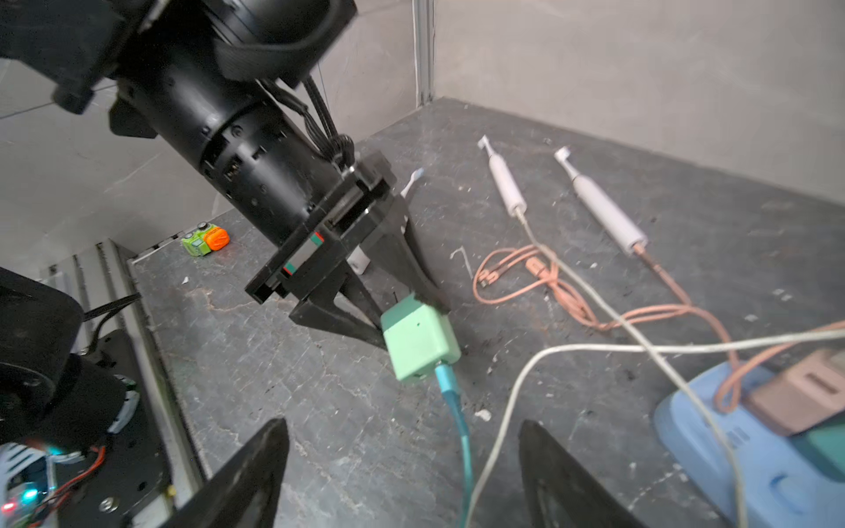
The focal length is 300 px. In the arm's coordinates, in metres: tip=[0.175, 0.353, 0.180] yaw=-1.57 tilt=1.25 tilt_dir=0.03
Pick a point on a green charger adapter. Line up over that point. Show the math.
Green charger adapter: at (420, 342)
Spot straight below the gripper: (428, 517)
Error right in the image ~ 0.001 m
Error up in the image ~ 0.066 m
Image right, in the arm's axes = (cos(yaw), sin(yaw)) = (cos(-1.57), sin(-1.57)) = (0.001, -1.000)
Image up, in the arm's axes = (-sin(yaw), cos(yaw)) = (1.000, 0.001)
Move = error right * image right + error up * image up = 0.001 * (0.001, -1.000) + 0.066 * (1.000, 0.001) = (0.066, -0.001) m
New position = tip + move = (0.175, 0.353) + (0.066, -0.001) = (0.241, 0.352) m
Length of the move = sqrt(0.066**2 + (-0.001)**2) = 0.066 m
Already lined up (within 0.02 m)? 0.066 >= 0.02, so no
